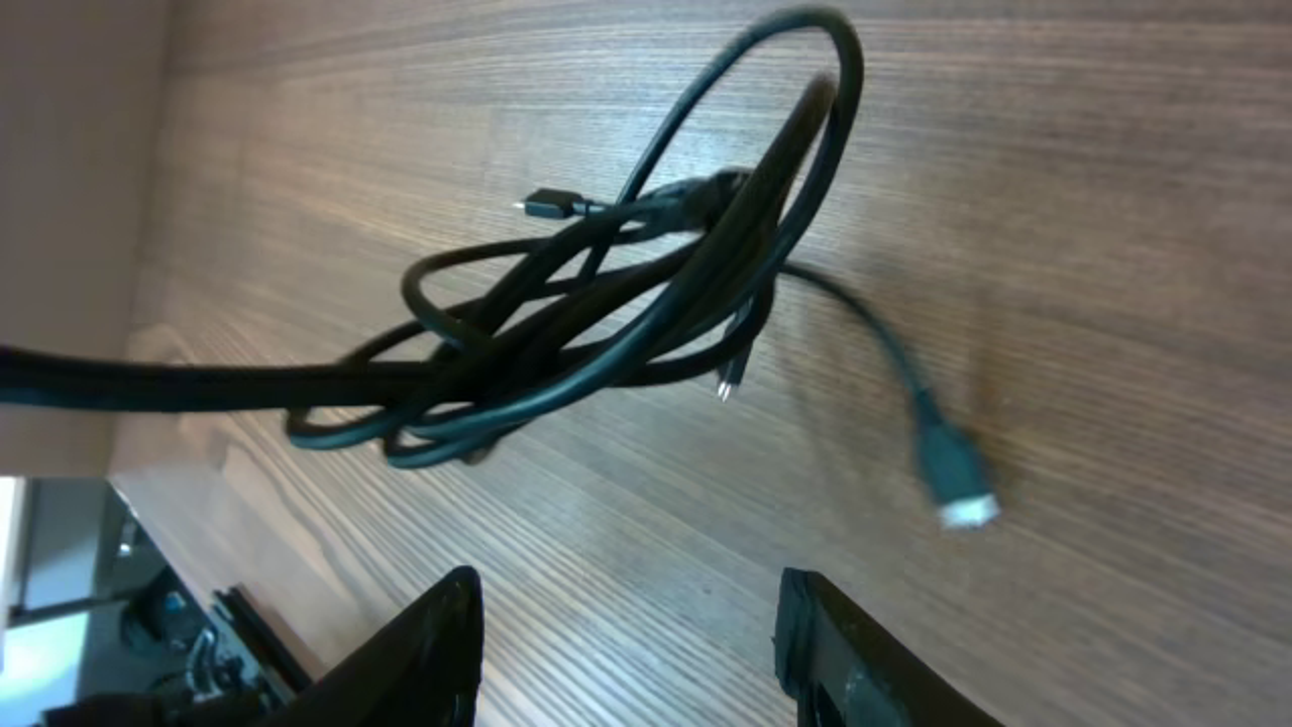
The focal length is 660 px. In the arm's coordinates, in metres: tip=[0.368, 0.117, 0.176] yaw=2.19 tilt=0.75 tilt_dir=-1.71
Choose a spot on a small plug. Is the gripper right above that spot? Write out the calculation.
Small plug: pixel (953, 467)
Going straight down, the gripper lands at: (919, 479)
Offset right in the image ≈ 0.013 m
Offset up in the image ≈ 0.007 m
Image right, in the arm's axes = (cos(yaw), sin(yaw)) = (cos(2.19), sin(2.19)) = (-0.580, 0.814)
Image up, in the arm's axes = (-sin(yaw), cos(yaw)) = (-0.814, -0.580)
Move = offset right × image right + offset up × image up = 0.013 × (-0.580, 0.814) + 0.007 × (-0.814, -0.580) = (-0.013, 0.007) m
Goal = tip + move = (0.368, 0.117) + (-0.013, 0.007) = (0.355, 0.124) m
Distance to move = √((-0.013)² + 0.007²) = 0.015 m
Lined up (within 0.02 m)? 0.015 < 0.02, so yes
